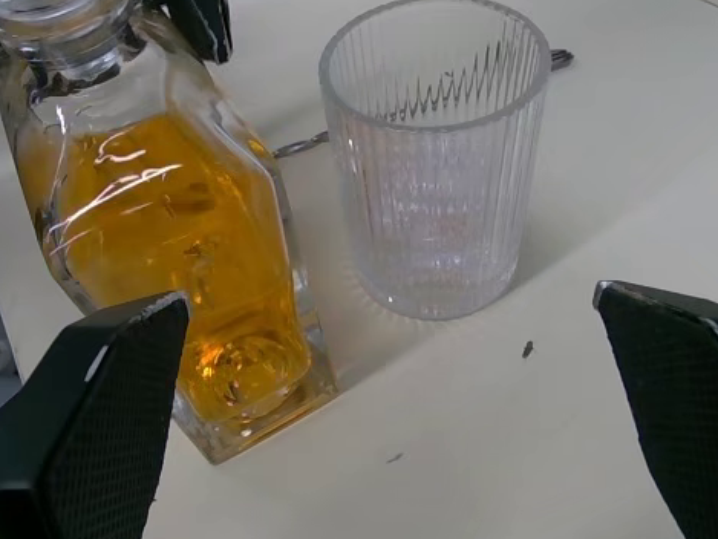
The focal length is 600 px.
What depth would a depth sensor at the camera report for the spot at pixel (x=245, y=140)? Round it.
approx. 0.14m
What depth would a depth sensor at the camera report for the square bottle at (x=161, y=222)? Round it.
approx. 0.13m
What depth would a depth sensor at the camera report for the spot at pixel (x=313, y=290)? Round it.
approx. 0.25m
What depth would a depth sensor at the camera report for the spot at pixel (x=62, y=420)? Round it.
approx. 0.06m
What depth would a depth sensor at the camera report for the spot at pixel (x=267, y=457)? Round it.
approx. 0.20m
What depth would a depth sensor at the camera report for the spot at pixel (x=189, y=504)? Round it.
approx. 0.20m
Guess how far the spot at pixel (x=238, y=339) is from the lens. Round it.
approx. 0.17m
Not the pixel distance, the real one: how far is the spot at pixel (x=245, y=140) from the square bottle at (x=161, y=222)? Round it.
approx. 0.03m
